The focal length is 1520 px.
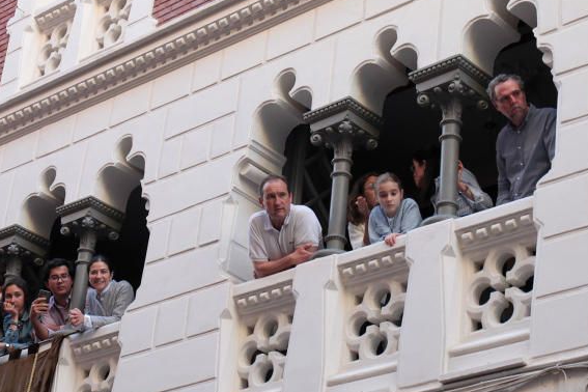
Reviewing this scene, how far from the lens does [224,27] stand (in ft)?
43.1

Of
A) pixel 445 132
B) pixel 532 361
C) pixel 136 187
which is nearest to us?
pixel 532 361

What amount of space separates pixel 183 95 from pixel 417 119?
2.22 meters

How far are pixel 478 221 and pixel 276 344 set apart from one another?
198cm

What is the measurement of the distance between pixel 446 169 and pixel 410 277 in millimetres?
911

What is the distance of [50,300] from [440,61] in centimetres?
449

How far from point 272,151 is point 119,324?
1.89m

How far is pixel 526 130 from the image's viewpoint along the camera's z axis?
421 inches

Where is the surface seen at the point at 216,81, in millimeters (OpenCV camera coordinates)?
(-668, -984, 13075)

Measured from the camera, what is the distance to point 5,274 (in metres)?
14.6

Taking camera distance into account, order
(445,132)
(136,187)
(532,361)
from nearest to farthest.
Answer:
(532,361), (445,132), (136,187)

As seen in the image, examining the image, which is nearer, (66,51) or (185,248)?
(185,248)

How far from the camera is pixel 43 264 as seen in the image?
48.1 ft

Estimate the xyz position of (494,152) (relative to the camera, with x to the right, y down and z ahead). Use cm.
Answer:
(185, -40, 1407)

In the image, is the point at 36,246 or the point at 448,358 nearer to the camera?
the point at 448,358

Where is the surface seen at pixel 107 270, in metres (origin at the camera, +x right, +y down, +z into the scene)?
(-1.61, 0.64, 13.11)

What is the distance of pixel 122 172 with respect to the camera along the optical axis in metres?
13.7

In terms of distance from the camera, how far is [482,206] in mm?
11064

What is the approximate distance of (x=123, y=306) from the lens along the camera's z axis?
513 inches

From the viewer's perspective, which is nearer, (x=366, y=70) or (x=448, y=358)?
(x=448, y=358)

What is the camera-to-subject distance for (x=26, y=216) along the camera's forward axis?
568 inches

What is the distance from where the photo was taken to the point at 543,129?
10551 millimetres

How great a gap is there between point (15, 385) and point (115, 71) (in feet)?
9.88
